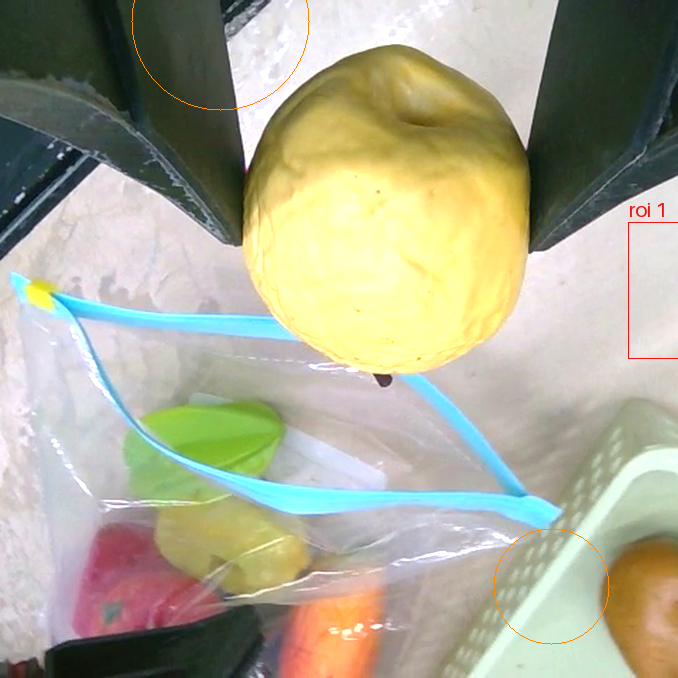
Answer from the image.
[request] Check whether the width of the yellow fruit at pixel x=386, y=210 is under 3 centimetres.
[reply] No
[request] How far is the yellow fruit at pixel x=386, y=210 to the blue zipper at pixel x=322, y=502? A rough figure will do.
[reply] The distance is about 13 centimetres.
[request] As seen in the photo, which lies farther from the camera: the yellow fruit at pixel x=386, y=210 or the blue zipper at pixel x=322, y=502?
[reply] Looks like the blue zipper.
